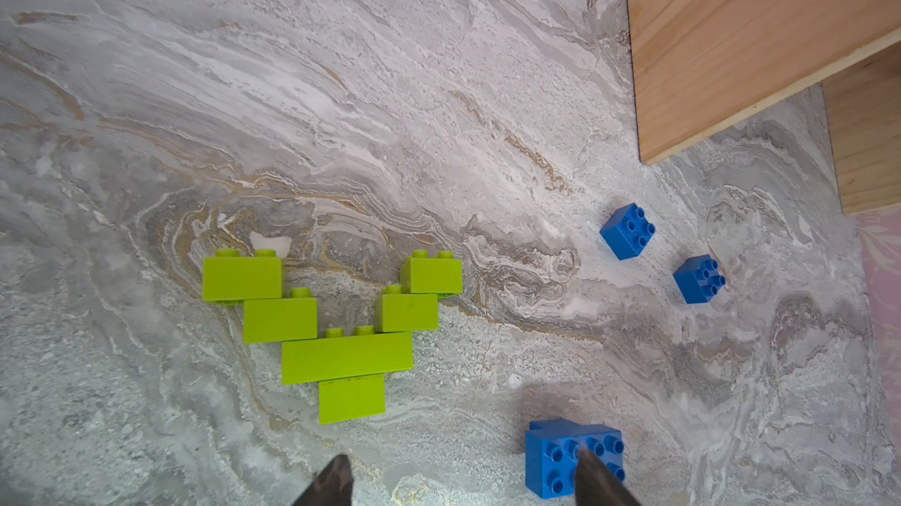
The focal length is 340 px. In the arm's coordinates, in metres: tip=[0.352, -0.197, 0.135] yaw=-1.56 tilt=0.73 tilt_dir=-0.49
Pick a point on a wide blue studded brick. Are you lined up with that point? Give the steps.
Wide blue studded brick: pixel (556, 438)
Spot straight below the gripper: (385, 397)
Gap right in the picture ≈ 0.098 m
Gap up in the picture ≈ -0.023 m
Picture right, in the arm's axes = (cos(yaw), sin(yaw)) = (cos(-1.56), sin(-1.56)) = (0.011, -1.000)
Picture up, in the arm's axes = (-sin(yaw), cos(yaw)) = (1.000, 0.011)
Move = gap right × picture right + gap up × picture up = 0.098 × (0.011, -1.000) + (-0.023) × (1.000, 0.011) = (-0.022, -0.098) m
Goal = tip + move = (0.352, -0.197) + (-0.022, -0.098) = (0.330, -0.295) m
Length of the move = √((-0.022)² + (-0.098)²) = 0.100 m
Lined up (within 0.02 m)? 0.100 ≥ 0.02, so no
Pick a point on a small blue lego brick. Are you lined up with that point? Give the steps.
Small blue lego brick: pixel (626, 231)
Spot straight below the gripper: (385, 397)
Gap right in the picture ≈ 0.185 m
Gap up in the picture ≈ 0.113 m
Picture right, in the arm's axes = (cos(yaw), sin(yaw)) = (cos(-1.56), sin(-1.56)) = (0.011, -1.000)
Picture up, in the arm's axes = (-sin(yaw), cos(yaw)) = (1.000, 0.011)
Move = gap right × picture right + gap up × picture up = 0.185 × (0.011, -1.000) + 0.113 × (1.000, 0.011) = (0.115, -0.184) m
Goal = tip + move = (0.352, -0.197) + (0.115, -0.184) = (0.467, -0.381) m
Length of the move = √(0.115² + (-0.184)²) = 0.217 m
Lined up (within 0.02 m)? 0.217 ≥ 0.02, so no
